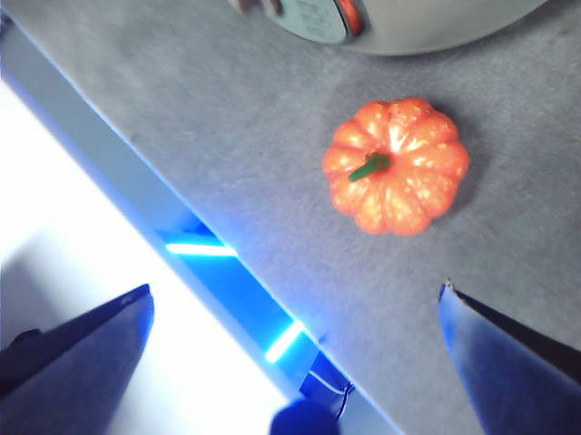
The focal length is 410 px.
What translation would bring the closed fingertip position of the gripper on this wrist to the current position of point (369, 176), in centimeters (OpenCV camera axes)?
(4.1, -4.9, 9.7)

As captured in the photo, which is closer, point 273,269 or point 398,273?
point 398,273

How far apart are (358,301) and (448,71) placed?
0.165 m

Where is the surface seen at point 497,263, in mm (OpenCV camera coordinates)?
(125, 29, 257)

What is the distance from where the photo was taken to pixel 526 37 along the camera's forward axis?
255mm

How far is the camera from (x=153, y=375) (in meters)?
0.320

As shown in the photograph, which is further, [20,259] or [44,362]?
[20,259]

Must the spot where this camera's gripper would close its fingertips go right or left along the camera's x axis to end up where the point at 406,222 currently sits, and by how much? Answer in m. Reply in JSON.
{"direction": "right", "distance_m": 0.061}

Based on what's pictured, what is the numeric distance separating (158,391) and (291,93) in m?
0.250

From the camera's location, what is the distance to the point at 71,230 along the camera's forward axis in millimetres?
346

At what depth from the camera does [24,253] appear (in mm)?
358

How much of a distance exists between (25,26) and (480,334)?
44.5 cm

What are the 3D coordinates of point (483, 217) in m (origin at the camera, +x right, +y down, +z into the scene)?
(0.117, 0.000, 0.260)

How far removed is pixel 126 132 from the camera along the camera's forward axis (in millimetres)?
337

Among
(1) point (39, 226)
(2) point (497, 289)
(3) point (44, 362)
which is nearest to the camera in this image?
(3) point (44, 362)

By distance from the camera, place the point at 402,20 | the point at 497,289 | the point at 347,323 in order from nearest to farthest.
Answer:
the point at 402,20
the point at 497,289
the point at 347,323

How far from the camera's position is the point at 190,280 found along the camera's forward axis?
32.4 centimetres

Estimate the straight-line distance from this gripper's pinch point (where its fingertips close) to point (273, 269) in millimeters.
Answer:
168

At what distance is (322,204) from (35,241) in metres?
0.254

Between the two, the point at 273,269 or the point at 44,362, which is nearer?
the point at 44,362

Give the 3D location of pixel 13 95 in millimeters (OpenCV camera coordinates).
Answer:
(-257, -109, 371)

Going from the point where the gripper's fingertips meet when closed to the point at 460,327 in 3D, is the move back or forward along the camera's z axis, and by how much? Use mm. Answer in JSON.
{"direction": "back", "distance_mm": 25}

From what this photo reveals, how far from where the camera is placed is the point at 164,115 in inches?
12.90

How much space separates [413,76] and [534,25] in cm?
7.6

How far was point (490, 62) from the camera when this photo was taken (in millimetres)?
261

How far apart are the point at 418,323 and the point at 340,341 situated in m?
0.054

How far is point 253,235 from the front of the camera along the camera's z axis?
1.000 ft
